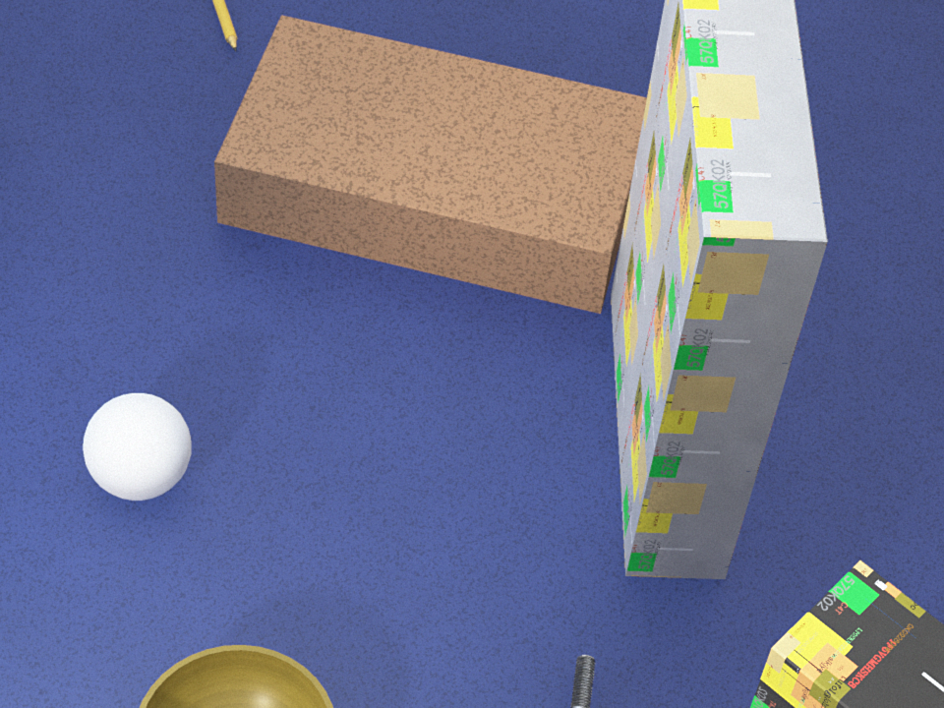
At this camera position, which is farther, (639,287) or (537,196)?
(537,196)

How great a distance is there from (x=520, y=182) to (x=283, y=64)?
0.166 meters

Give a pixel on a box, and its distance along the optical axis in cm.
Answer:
[711,277], 91.6 cm

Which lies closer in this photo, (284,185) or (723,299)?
(723,299)

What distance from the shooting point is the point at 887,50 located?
1.374 meters

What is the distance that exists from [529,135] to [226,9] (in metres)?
0.244

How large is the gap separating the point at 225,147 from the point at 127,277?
9.5cm

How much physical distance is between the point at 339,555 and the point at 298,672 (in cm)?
9.7

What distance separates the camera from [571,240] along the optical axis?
118.3 centimetres

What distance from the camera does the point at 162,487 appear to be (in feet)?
3.605

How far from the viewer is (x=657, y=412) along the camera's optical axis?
3.335ft

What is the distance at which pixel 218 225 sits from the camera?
4.086ft

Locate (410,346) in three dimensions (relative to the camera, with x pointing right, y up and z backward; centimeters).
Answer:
(-3.5, 0.4, -119.9)

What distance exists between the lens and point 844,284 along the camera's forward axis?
49.14 inches

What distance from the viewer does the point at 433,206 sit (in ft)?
3.911

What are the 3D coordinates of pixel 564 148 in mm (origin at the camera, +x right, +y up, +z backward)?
(54, 120, -1226)

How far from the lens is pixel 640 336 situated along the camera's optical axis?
1.090 meters

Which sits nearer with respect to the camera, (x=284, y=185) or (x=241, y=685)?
(x=241, y=685)
